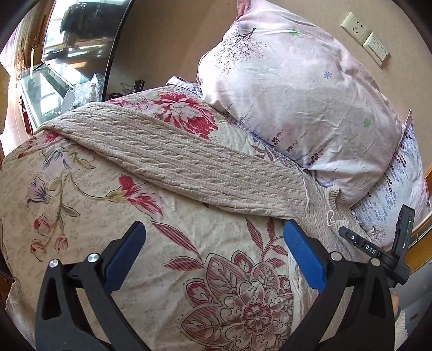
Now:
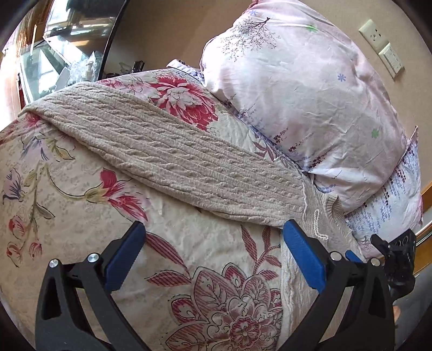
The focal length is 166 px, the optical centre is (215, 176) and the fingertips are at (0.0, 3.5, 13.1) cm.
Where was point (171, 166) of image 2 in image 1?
[180, 170]
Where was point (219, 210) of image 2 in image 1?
[224, 204]
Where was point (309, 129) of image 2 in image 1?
[302, 128]
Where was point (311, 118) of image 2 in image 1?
[302, 118]
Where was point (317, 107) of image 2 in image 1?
[306, 106]
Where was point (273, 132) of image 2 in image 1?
[270, 134]
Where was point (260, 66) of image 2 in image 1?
[250, 75]
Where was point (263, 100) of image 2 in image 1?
[257, 106]
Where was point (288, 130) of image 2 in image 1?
[283, 131]
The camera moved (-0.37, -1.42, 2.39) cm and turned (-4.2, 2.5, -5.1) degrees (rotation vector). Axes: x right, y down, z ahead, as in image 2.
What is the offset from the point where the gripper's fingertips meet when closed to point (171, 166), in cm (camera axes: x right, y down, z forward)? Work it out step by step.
Match in image 1: (180, 170)
Lens distortion: small
With the camera's turn undone = (180, 170) rotated by (4.2, -2.5, 5.1) degrees = (173, 154)
Disparity in y = 154 - 166 = -12 px
Pixels from centre = 154 - 176 = -22 px
Depth = (focal length * move down - pixels from centre * move ahead) / disparity = (166 * (-1.42) - (-22) * 2.39) / (-12) = (-235.72 - (-52.58)) / (-12) = -183.14 / (-12) = 15.3 cm
Right of the camera = (x - centre x) * depth / focal length = (171 - 215) * 15.3 / 166 = -4.1 cm
Down from the camera = (y - centre y) * depth / focal length = (166 - 176) * 15.3 / 166 = -0.9 cm
Offset = (right, down, depth) - fingertips = (-4.1, -0.9, 15.3) - (0.0, 3.5, 13.1) = (-4.1, -4.4, 2.2) cm
Between the fingers? no
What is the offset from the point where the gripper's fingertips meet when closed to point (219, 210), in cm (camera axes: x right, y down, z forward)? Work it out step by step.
Match in image 1: (224, 204)
Lens distortion: small
With the camera's turn undone = (224, 204) rotated by (4.2, -2.5, 5.1) degrees = (215, 192)
Disparity in y = 192 - 210 = -18 px
Pixels from centre = 192 - 176 = 16 px
Depth = (focal length * move down - pixels from centre * move ahead) / disparity = (166 * (-1.42) - 16 * 2.39) / (-18) = (-235.72 - 38.24) / (-18) = -273.96 / (-18) = 15.2 cm
Right of the camera = (x - centre x) * depth / focal length = (219 - 215) * 15.2 / 166 = 0.4 cm
Down from the camera = (y - centre y) * depth / focal length = (210 - 176) * 15.2 / 166 = 3.1 cm
Offset = (right, down, depth) - fingertips = (0.4, 3.1, 15.2) - (0.0, 3.5, 13.1) = (0.4, -0.4, 2.1) cm
Between the fingers? no
